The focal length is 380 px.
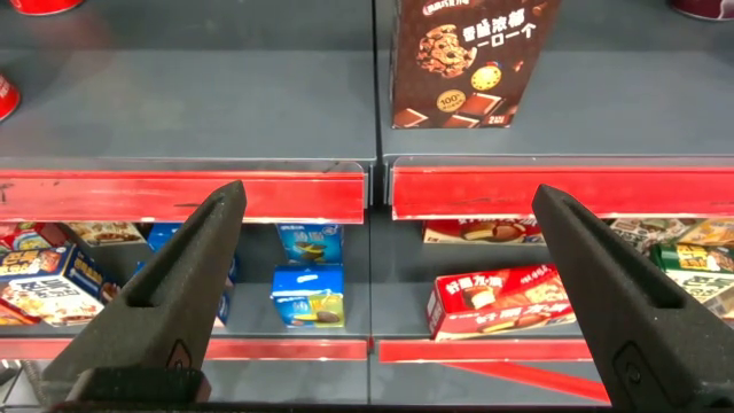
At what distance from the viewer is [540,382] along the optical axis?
841mm

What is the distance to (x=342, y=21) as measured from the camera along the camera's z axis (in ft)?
1.25

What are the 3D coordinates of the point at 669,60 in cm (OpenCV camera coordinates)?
(27.2, -12.6, 33.0)

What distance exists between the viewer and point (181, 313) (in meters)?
0.08

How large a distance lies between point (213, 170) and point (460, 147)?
18.0cm

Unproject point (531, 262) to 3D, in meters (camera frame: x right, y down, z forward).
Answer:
(0.291, 0.104, 0.645)

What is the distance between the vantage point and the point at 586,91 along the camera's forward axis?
30.8 cm

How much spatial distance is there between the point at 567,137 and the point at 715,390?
0.820 ft

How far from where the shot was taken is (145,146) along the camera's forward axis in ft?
0.91

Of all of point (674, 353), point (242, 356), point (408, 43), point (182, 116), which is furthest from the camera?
point (242, 356)

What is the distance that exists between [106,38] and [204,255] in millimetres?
381

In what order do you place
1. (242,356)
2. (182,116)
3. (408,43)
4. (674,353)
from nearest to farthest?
(674,353) < (408,43) < (182,116) < (242,356)

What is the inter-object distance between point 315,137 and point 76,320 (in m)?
0.54

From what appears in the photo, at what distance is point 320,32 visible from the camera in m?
0.37

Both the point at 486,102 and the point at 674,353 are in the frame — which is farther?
the point at 486,102

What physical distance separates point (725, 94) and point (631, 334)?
0.35 metres

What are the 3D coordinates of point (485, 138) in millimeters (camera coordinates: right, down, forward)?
(91, -47, 278)

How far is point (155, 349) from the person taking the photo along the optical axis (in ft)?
0.22

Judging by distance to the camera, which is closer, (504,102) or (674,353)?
(674,353)

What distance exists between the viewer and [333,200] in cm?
27.2

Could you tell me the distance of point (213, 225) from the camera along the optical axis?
9.7 cm

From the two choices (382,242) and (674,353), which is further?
(382,242)

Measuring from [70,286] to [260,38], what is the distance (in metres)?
0.42
